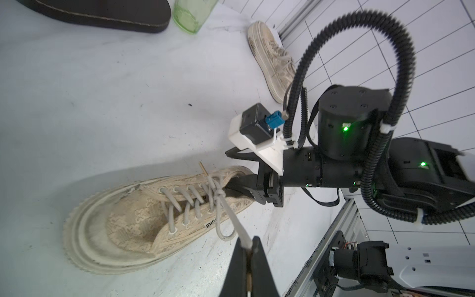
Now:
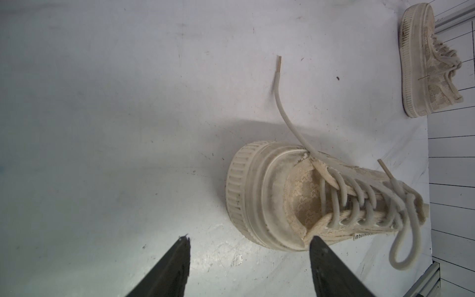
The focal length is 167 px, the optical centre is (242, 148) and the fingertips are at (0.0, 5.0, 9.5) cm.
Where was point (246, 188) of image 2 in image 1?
[66, 241]
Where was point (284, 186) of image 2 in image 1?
[106, 224]
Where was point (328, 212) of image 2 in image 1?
[166, 223]
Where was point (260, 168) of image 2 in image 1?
[75, 221]
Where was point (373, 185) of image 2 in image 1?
[197, 186]
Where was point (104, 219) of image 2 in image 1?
out of view
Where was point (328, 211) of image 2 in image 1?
[166, 222]
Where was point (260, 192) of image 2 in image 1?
[78, 239]
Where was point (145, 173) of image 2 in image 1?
out of view
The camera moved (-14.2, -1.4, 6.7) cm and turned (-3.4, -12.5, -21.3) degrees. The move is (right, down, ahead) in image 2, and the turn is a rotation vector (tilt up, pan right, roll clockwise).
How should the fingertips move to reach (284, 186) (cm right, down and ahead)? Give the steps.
In image 1: (106, 224)
Lens distortion: small
Without the rotation = (106, 224) rotated by (3.4, 12.5, 21.3) degrees = (146, 163)
Disparity in x = 146 − 284 = -138 px
Pixels from centre = 146 − 242 = -96 px
Depth = (focal length × move right − pixels from centre × move ahead) / disparity = (167 × (-14.2) − (-96) × 6.7) / (-138) = (-2371.4 − (-643.2)) / (-138) = -1728.2 / (-138) = 12.5 cm
Right of the camera ≈ 3.1 cm
Down from the camera ≈ 2.7 cm
Offset = (right, down, depth) − fingertips = (3.1, 2.7, 12.5) − (0.0, 5.0, 9.5) = (3.1, -2.3, 3.0) cm
Between the fingers? no
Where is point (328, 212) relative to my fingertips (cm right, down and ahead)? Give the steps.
In image 1: (166, 223)
Lens distortion: small
Without the rotation = (166, 223) rotated by (3.4, 12.5, 21.3) degrees = (189, 183)
Disparity in x = 189 − 328 = -139 px
Pixels from centre = 189 − 242 = -53 px
Depth = (focal length × move right − pixels from centre × move ahead) / disparity = (167 × (-14.2) − (-53) × 6.7) / (-139) = (-2371.4 − (-355.1)) / (-139) = -2016.3 / (-139) = 14.5 cm
Right of the camera ≈ 7.4 cm
Down from the camera ≈ 5.2 cm
Offset = (right, down, depth) − fingertips = (7.4, 5.2, 14.5) − (0.0, 5.0, 9.5) = (7.4, 0.2, 5.0) cm
Between the fingers? no
